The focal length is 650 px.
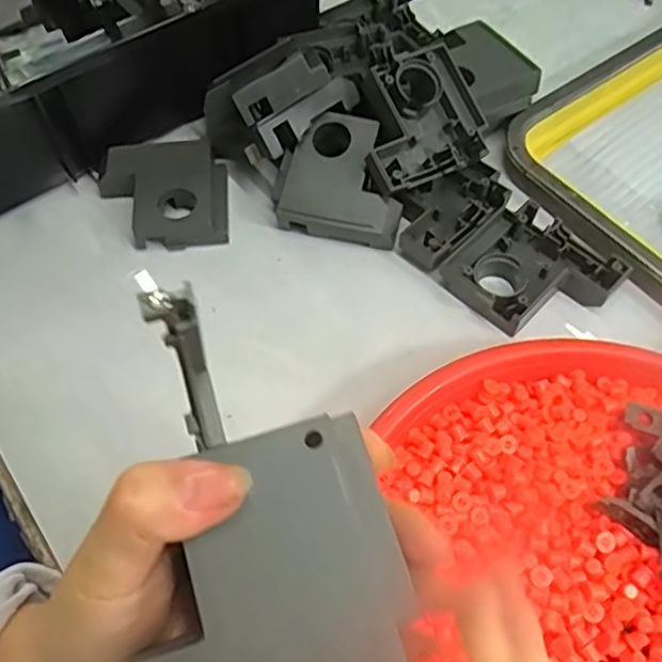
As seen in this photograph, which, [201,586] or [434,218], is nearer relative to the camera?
[201,586]

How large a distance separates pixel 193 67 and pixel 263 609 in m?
0.413

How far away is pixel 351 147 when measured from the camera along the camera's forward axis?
0.405 metres

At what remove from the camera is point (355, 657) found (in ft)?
0.544

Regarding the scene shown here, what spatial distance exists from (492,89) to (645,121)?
0.387 ft

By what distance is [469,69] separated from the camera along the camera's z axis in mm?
434

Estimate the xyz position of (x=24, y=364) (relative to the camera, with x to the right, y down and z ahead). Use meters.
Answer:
(-0.175, 0.019, 0.371)

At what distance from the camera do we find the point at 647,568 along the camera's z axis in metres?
0.286

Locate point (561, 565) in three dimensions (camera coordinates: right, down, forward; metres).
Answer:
(0.102, 0.104, 0.288)

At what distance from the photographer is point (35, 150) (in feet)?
1.324

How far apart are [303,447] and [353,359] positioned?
193 millimetres

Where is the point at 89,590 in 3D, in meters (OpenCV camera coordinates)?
(-0.066, 0.071, 0.178)

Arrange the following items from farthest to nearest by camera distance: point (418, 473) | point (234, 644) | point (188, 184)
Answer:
point (188, 184) → point (418, 473) → point (234, 644)

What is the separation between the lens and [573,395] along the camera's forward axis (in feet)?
1.095

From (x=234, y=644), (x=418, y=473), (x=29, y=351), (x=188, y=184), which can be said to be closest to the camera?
(x=234, y=644)

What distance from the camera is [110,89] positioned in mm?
422

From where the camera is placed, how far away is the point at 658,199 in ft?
1.394

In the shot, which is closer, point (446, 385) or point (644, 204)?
point (446, 385)

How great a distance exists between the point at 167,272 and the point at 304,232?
3.57 inches

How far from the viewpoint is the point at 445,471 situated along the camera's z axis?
0.311 meters

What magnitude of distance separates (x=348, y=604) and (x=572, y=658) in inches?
6.08

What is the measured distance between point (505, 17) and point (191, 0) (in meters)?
0.297

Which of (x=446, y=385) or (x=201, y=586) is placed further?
(x=446, y=385)
